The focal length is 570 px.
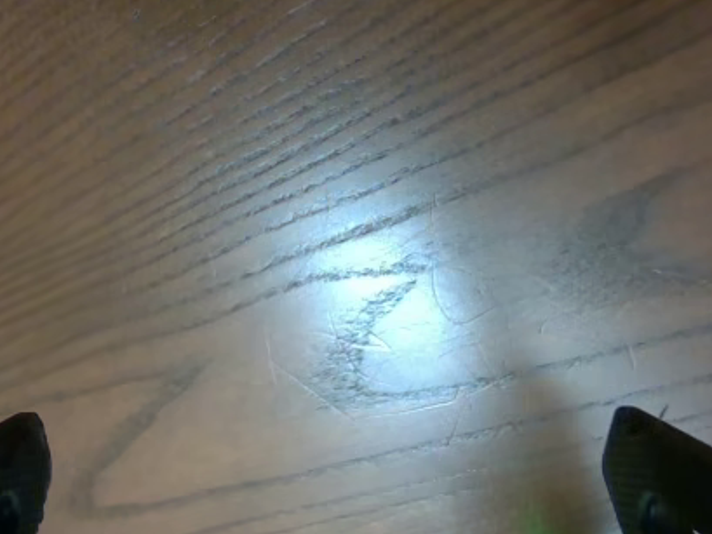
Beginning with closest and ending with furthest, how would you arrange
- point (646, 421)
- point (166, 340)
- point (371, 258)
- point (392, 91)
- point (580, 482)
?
1. point (646, 421)
2. point (392, 91)
3. point (371, 258)
4. point (166, 340)
5. point (580, 482)

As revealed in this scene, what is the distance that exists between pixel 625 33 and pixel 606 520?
17.9cm

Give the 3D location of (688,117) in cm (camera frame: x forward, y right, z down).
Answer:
(14.9, 8.5, -3.9)

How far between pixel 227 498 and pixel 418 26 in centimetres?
19.5

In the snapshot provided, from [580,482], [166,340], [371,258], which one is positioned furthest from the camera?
[580,482]

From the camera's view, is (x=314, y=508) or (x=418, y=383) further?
(x=314, y=508)

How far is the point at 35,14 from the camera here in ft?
0.47

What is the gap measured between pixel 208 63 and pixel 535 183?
96 millimetres

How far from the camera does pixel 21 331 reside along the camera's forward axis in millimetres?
197

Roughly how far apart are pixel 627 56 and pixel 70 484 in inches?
10.15

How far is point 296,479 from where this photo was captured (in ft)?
0.74

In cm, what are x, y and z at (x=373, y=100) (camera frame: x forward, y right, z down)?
(15.0, 0.5, -4.5)

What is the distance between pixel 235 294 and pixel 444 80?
9.3 centimetres

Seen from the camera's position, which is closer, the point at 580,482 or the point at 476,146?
the point at 476,146

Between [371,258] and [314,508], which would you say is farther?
[314,508]

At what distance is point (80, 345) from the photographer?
0.20m

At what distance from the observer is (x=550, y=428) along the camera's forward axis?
0.669ft

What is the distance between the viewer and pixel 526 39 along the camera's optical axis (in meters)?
0.14

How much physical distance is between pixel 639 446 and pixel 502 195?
88 mm

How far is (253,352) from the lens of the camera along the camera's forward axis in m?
0.20

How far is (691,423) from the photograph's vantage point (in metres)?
0.20

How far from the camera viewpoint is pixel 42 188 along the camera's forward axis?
0.553ft

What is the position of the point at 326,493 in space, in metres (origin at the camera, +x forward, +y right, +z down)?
(0.228, -0.012, 0.090)
